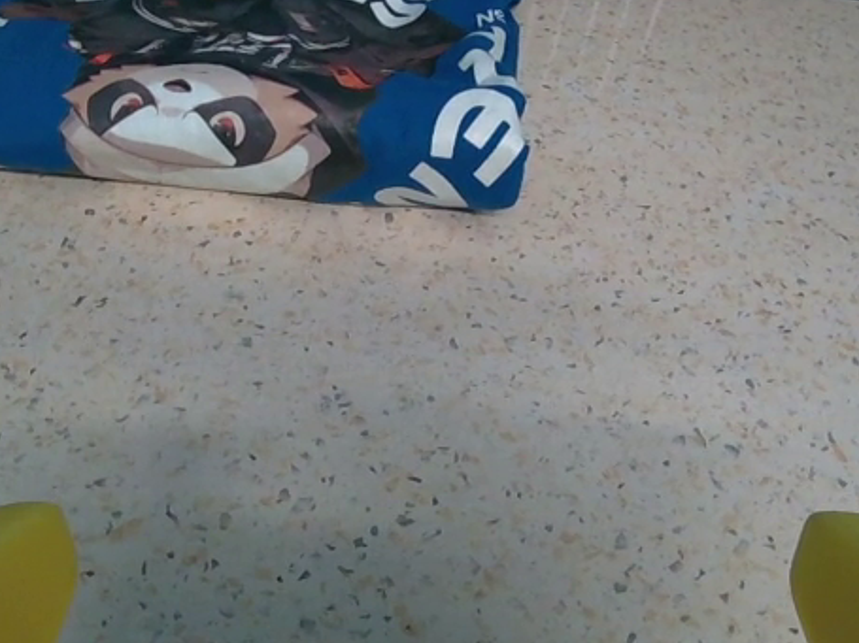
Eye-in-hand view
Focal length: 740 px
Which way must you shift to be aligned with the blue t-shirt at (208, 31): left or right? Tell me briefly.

It's left for the blue t-shirt at (208, 31).

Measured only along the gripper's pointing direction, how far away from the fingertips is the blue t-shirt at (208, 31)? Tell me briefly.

Approximately 22.2 cm.

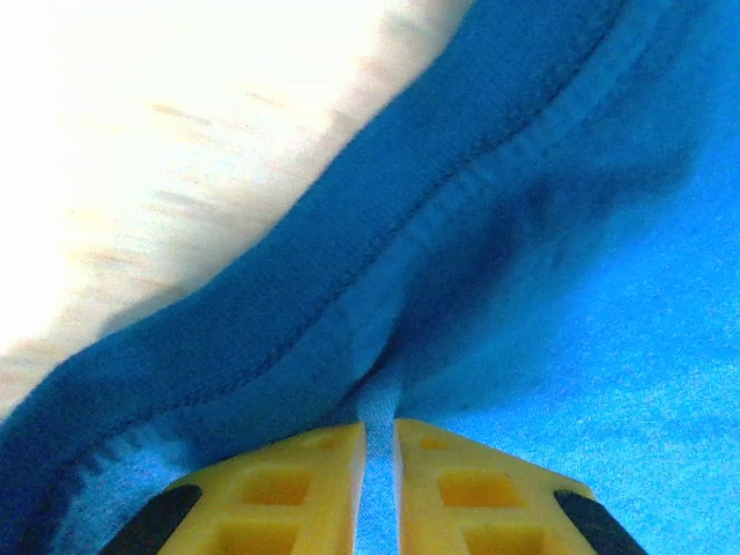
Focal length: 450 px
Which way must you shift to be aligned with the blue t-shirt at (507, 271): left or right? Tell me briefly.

It's right for the blue t-shirt at (507, 271).

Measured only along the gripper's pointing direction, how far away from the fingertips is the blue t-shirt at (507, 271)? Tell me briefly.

Approximately 1.2 cm.

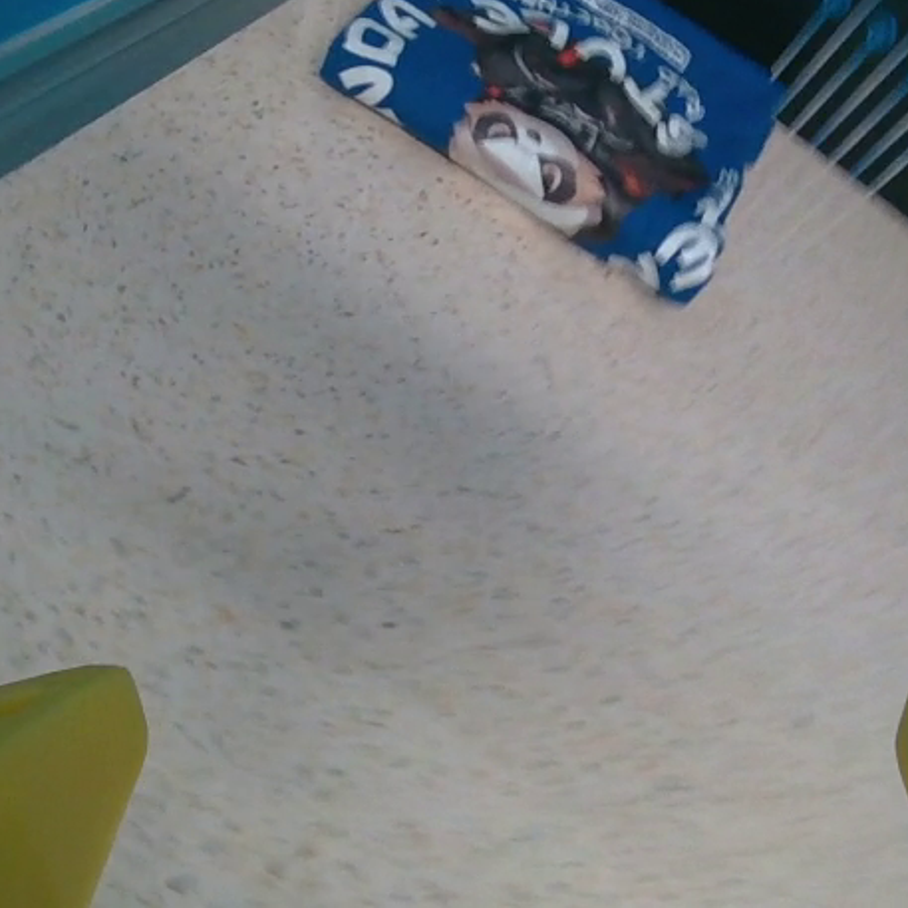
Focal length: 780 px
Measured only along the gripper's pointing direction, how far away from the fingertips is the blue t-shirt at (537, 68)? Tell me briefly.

Approximately 39.6 cm.

